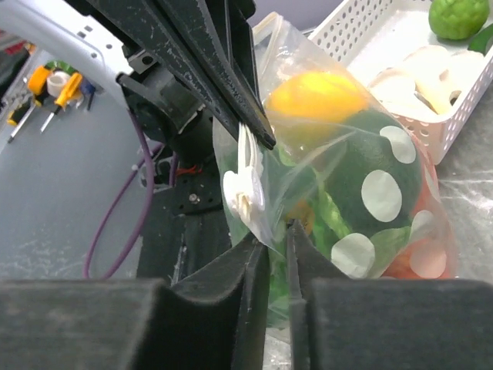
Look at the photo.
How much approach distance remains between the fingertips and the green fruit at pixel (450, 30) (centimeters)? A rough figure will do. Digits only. 35
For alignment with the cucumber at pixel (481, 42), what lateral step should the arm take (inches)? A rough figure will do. right 9
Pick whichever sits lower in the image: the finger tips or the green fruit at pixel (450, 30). the finger tips
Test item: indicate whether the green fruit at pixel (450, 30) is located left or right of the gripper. right
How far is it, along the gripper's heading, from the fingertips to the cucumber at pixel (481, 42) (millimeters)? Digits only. 315
